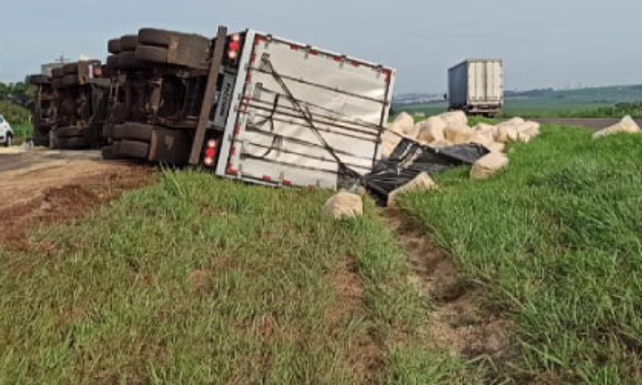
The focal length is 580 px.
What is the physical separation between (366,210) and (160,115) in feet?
15.8

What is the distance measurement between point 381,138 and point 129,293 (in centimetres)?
750

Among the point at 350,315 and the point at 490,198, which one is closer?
the point at 350,315

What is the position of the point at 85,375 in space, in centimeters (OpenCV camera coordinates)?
(-133, 102, 330)

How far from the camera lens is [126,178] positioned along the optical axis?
1053cm

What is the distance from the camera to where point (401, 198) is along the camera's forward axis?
29.7ft

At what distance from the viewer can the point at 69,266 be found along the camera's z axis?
16.9 ft

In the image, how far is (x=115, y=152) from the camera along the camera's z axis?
10.9 metres

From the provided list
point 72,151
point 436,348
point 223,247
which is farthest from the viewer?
point 72,151

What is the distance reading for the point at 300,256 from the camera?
5843 millimetres

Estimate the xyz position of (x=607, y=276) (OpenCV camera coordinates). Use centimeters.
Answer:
(205, 60, 426)

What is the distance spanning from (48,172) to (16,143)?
24737 millimetres

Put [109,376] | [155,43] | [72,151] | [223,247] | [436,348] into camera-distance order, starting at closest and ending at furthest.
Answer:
1. [109,376]
2. [436,348]
3. [223,247]
4. [155,43]
5. [72,151]

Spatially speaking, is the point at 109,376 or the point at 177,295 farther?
the point at 177,295

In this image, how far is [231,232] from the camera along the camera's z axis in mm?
6749

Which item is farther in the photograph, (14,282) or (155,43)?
(155,43)

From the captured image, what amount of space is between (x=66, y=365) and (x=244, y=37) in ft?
25.5

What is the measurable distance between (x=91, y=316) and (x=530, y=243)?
387 centimetres

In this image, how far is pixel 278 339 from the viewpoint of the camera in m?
3.83

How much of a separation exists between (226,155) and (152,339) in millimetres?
6589

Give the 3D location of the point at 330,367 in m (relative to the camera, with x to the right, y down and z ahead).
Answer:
(0.05, 0.99, 3.38)

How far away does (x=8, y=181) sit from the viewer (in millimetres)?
11031

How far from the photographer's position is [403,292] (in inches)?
196
